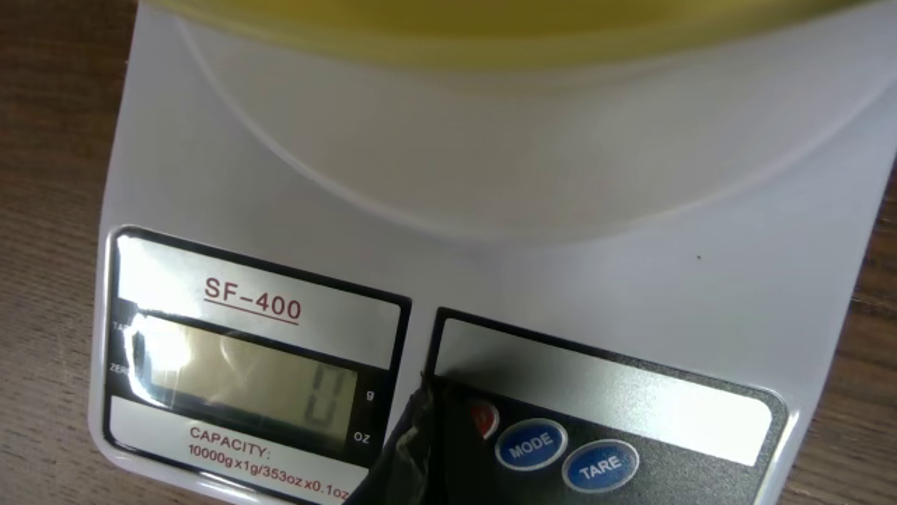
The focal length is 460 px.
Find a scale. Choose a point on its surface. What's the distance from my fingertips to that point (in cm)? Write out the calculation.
Where the fingertips would meet: at (445, 414), depth ~ 9.5 cm
Scale: at (627, 330), depth ~ 8.7 cm
Forward = object depth - fingertip depth = 8.7 - 9.5 = -0.8 cm
Right of the fingertips ~ 3.5 cm
Down from the fingertips ~ -1.9 cm
Total distance = sqrt(forward**2 + right**2 + down**2) = sqrt((-0.8)**2 + 3.5**2 + (-1.9)**2) = 4.1 cm
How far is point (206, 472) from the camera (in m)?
0.107
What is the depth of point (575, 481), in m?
0.093
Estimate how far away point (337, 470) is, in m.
0.102
